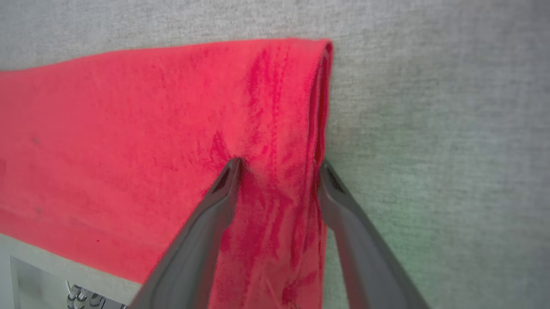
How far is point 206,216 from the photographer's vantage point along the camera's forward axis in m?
0.07

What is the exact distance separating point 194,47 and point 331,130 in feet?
0.24

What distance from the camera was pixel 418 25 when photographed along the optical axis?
0.250 ft

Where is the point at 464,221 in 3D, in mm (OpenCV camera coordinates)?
(77, 29, 81)

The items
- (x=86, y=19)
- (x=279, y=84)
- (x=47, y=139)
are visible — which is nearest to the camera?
(x=279, y=84)

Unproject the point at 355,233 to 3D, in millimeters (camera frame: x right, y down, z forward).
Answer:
(27, 27, 69)

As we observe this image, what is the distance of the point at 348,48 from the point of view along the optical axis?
0.08 metres

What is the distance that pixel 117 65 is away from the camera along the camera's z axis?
0.11 m

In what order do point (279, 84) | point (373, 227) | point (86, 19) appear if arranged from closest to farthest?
point (373, 227)
point (279, 84)
point (86, 19)

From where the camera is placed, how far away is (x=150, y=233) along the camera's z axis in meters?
0.13

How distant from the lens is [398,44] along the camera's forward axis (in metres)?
0.08

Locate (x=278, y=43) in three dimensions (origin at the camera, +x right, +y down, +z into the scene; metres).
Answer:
(0.002, -0.045, 0.088)

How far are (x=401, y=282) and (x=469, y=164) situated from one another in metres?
0.06

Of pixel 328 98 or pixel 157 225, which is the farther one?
pixel 157 225

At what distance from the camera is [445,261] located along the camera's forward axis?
0.09 m

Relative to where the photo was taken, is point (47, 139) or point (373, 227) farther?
point (47, 139)

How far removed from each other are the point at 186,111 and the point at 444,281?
0.470 feet

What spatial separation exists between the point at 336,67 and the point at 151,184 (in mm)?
116

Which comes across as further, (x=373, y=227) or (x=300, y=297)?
(x=300, y=297)

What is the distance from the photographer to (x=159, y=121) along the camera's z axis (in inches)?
4.40

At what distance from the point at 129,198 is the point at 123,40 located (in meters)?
0.09

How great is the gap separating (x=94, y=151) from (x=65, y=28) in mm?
78

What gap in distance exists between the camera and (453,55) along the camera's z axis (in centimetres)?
7.4
